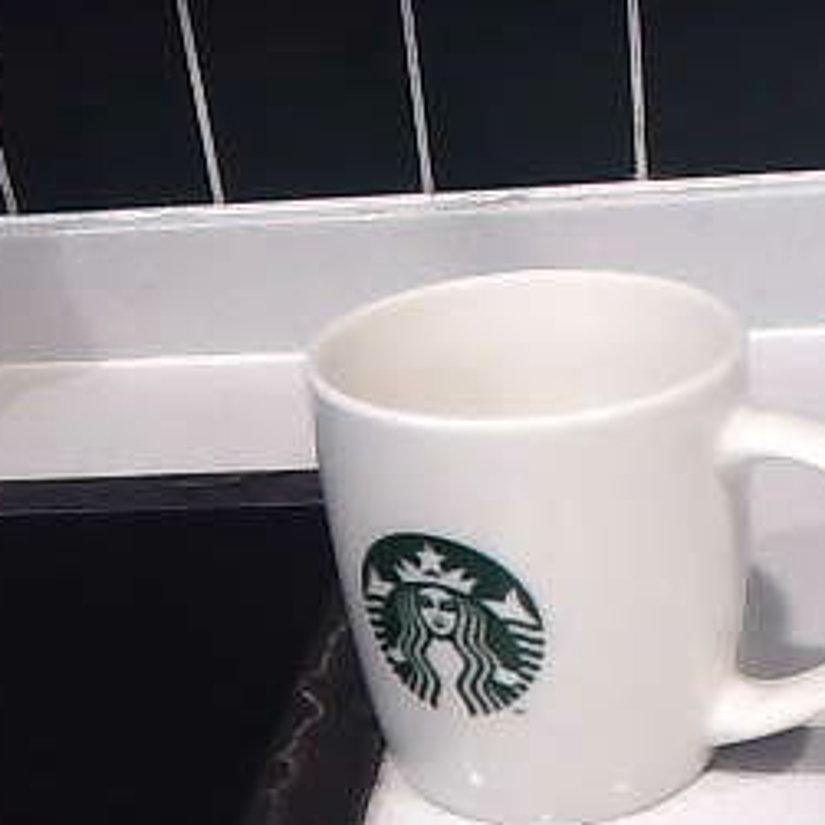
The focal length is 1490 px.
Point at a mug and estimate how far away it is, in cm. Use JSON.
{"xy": [540, 438], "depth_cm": 25.9}
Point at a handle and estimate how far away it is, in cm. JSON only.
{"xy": [751, 708], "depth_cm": 29.9}
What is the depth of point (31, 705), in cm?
47.2
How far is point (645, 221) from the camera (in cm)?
52.7
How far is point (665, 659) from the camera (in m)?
0.284
